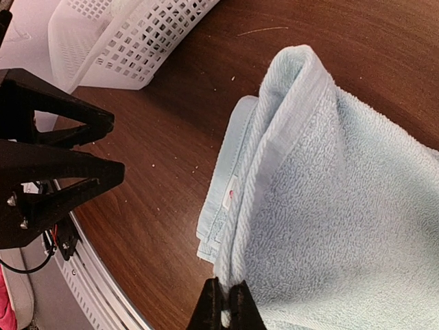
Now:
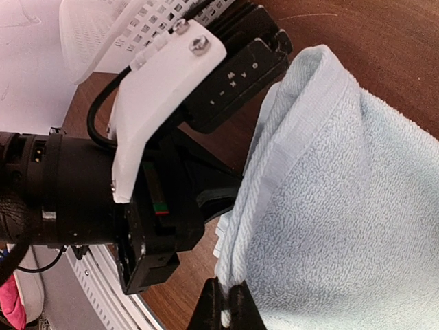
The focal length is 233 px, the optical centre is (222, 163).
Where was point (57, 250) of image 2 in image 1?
[46, 253]
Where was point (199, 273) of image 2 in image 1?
[172, 262]
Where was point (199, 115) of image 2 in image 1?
moved
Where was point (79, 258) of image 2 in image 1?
[67, 259]
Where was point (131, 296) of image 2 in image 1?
[113, 291]
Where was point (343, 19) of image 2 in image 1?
[293, 31]
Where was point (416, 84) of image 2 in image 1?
[357, 83]
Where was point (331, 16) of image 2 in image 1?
[283, 29]
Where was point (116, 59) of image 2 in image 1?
[97, 75]
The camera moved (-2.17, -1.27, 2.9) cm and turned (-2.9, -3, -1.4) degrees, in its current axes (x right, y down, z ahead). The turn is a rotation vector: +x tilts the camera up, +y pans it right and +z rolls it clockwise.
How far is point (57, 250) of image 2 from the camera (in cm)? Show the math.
Match in image 1: (46, 253)
Lens distortion: too large to triangulate
Depth by eye ≈ 37.1 cm
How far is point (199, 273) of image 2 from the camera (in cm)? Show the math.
Match in image 1: (172, 262)
Lens distortion: too large to triangulate
Depth by eye ≈ 20.3 cm
